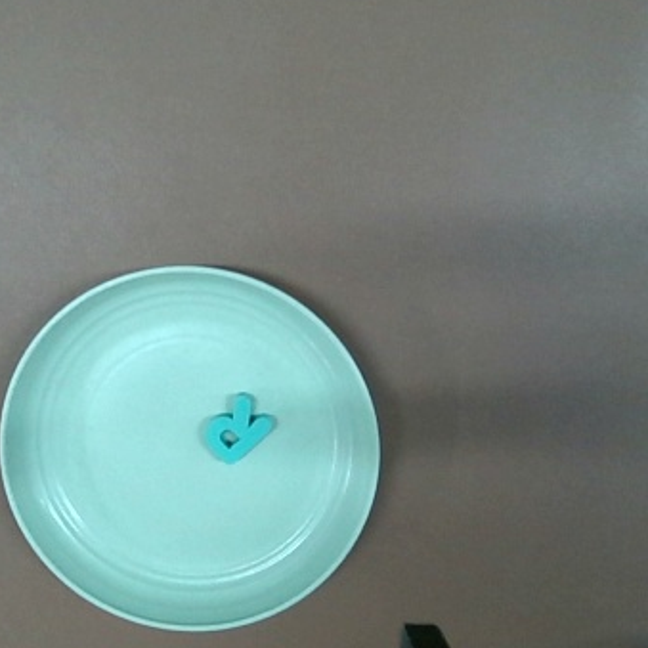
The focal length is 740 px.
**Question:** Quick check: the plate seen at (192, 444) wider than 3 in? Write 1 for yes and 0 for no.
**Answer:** 1

